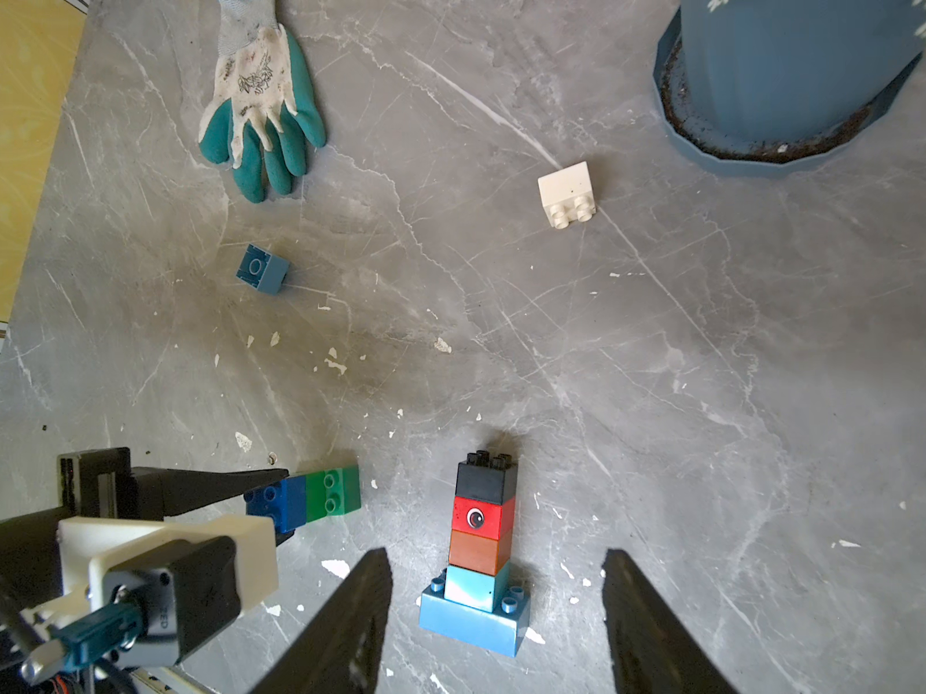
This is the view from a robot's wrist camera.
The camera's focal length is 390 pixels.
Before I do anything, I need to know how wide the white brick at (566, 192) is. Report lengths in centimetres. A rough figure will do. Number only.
3

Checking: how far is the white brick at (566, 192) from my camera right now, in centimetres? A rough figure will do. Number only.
25

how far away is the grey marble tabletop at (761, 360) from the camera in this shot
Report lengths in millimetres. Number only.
234

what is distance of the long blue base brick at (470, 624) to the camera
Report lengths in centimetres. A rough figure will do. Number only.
24

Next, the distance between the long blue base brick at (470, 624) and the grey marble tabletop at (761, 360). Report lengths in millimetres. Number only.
229

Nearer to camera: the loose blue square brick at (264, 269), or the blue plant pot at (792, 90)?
blue plant pot

